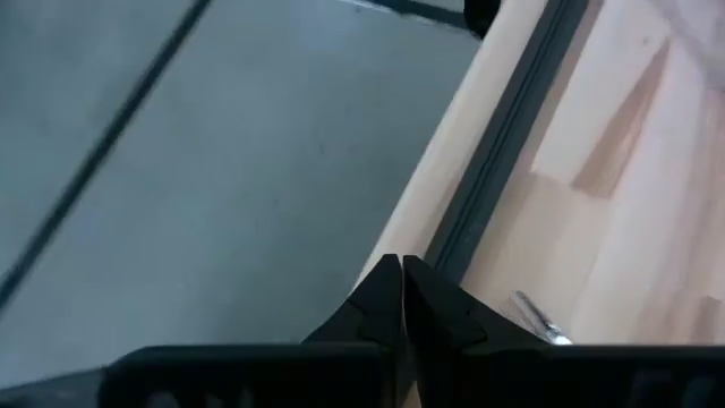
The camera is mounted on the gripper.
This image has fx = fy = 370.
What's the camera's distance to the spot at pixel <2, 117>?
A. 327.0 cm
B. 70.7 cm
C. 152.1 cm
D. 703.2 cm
C. 152.1 cm
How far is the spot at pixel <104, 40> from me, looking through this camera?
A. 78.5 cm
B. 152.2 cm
B. 152.2 cm
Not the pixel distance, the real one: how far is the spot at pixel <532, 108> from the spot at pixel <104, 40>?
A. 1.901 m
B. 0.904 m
A. 1.901 m
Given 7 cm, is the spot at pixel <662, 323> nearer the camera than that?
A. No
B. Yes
A. No
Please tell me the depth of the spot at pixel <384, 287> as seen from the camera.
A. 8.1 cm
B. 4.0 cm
A. 8.1 cm
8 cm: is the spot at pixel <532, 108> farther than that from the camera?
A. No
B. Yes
B. Yes
